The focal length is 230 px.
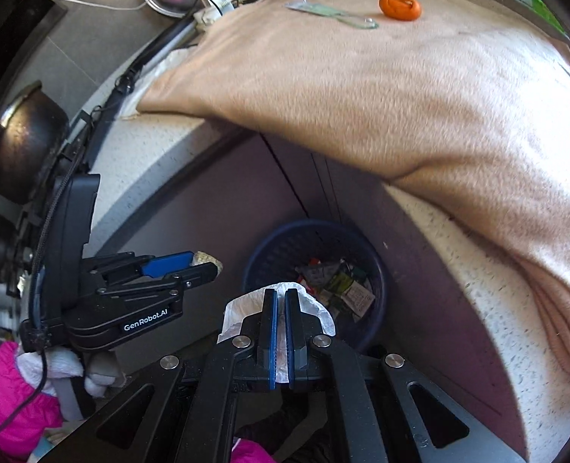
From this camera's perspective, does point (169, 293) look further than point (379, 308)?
No

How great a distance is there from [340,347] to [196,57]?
1.181 feet

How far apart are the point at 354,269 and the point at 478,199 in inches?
16.65

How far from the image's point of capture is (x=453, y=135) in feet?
0.283

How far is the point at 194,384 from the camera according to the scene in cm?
6.0

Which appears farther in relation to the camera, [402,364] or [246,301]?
[246,301]

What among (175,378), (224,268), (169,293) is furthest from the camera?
(224,268)

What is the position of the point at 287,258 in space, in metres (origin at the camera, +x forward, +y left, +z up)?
(0.478, -0.005, -0.056)

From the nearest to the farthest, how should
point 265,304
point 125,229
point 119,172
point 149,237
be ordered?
point 265,304 → point 119,172 → point 125,229 → point 149,237

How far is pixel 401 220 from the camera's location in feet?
0.399

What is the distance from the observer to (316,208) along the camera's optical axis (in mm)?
482

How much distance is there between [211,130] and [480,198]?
221mm

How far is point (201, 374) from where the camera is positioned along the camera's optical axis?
0.063m

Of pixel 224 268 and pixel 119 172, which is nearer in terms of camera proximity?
pixel 119 172

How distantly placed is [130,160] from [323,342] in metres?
0.269

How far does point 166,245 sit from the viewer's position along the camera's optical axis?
0.330m

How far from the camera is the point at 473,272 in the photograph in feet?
0.285

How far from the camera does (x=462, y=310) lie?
0.310 ft

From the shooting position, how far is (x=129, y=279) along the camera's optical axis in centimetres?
17.8

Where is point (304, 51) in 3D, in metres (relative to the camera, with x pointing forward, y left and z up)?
(0.163, -0.019, 0.161)

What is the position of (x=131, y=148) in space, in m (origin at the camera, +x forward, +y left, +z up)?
(0.229, 0.188, 0.103)

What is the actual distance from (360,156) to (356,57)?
0.332 feet

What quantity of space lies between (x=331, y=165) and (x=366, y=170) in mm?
172
